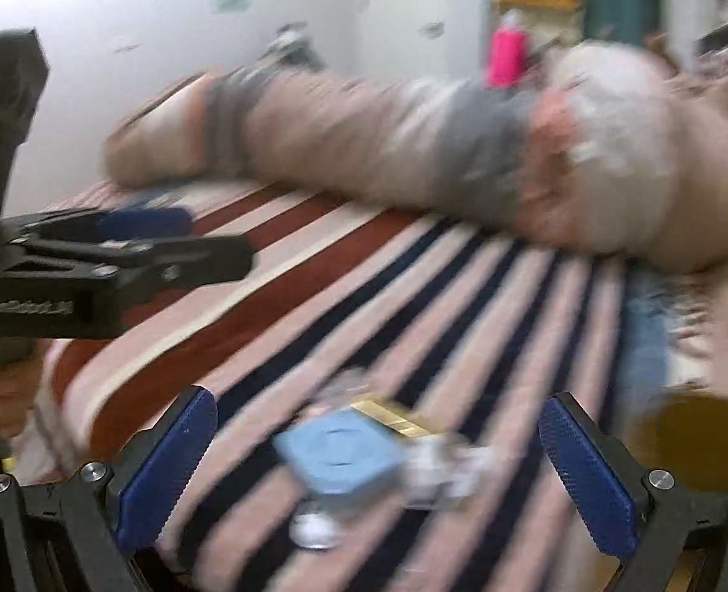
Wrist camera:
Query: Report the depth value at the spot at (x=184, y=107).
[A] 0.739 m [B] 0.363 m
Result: [A]
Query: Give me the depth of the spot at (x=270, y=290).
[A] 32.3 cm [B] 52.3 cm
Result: [B]
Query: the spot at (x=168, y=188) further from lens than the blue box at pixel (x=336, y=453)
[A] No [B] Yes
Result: [B]
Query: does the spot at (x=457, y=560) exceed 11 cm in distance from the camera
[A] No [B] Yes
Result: [B]
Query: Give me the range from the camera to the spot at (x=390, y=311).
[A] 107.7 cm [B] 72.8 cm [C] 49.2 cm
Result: [C]
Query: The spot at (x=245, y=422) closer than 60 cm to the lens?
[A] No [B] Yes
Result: [B]
